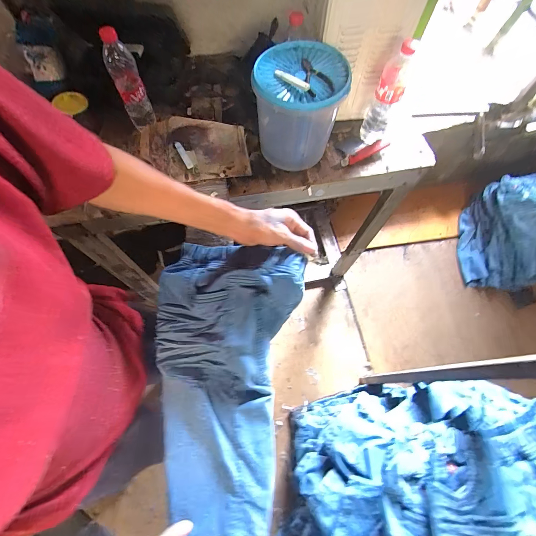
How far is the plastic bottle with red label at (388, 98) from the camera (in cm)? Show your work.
Opposite edges: (411, 38), (369, 145)
Real size ≈ 26.7 cm
Size in the image = sqrt((411 - 369)^2 + (145 - 38)^2) = 115 px
Focal length ≈ 280 px
Distance from the camera = focal length * real size / size in the image = 280 * 26.7 / 115 = 65.0 cm
